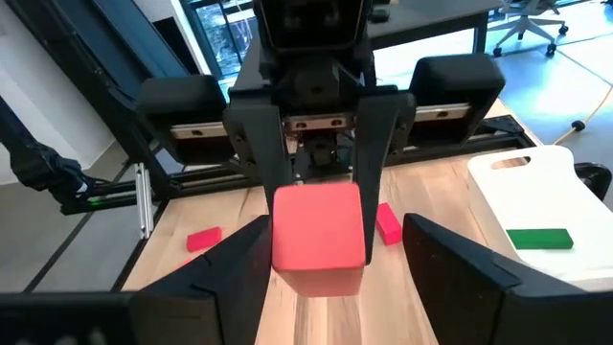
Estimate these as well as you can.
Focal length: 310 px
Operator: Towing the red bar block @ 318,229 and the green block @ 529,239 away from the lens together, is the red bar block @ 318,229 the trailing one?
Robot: Yes.
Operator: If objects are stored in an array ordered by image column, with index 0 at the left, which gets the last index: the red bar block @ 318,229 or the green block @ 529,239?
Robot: The green block.
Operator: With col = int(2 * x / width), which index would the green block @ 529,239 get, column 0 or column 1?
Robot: Column 1.
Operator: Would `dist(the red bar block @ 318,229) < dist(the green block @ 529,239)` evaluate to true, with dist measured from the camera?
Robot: Yes.
